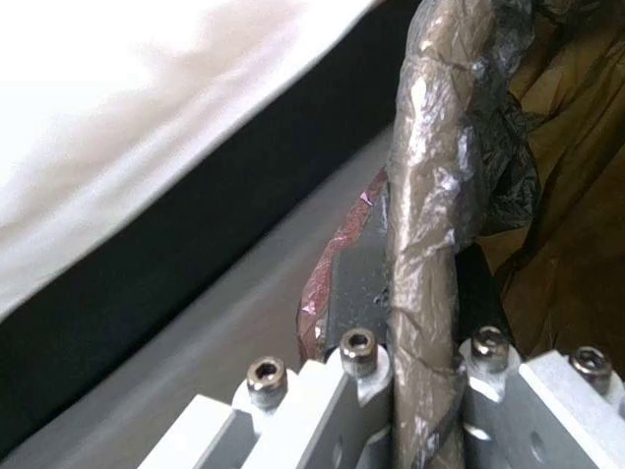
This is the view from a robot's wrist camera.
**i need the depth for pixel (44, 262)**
38.9 centimetres

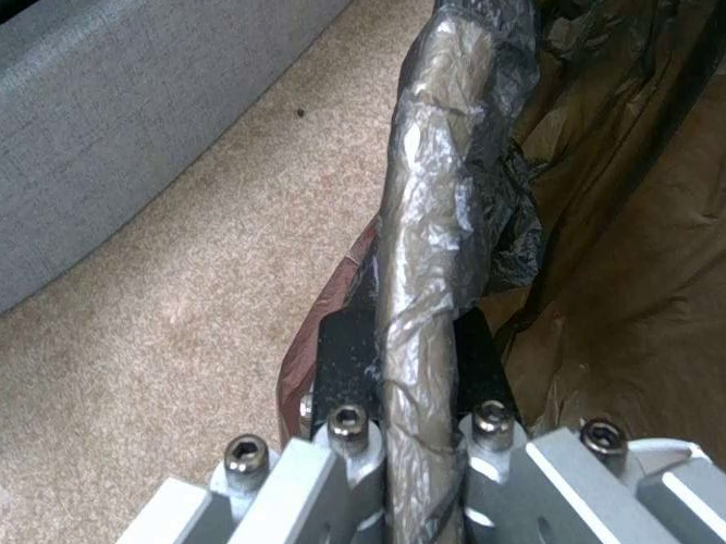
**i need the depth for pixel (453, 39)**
12.7 centimetres

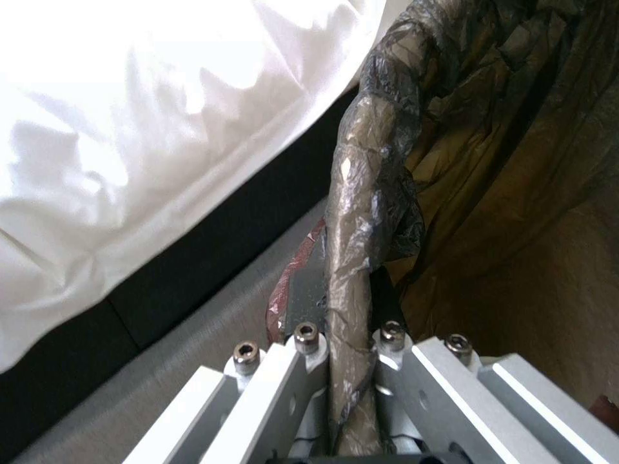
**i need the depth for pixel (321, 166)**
53.4 centimetres

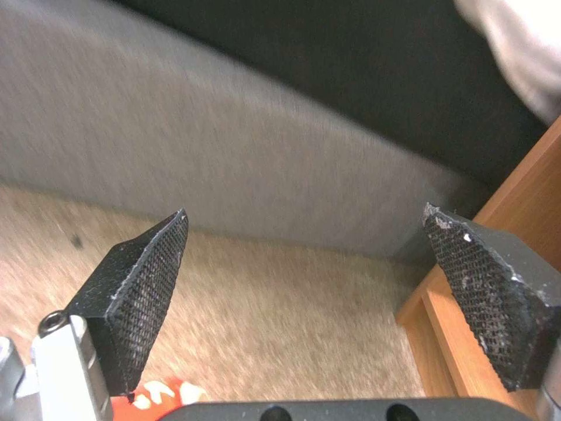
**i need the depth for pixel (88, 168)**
30.1 centimetres

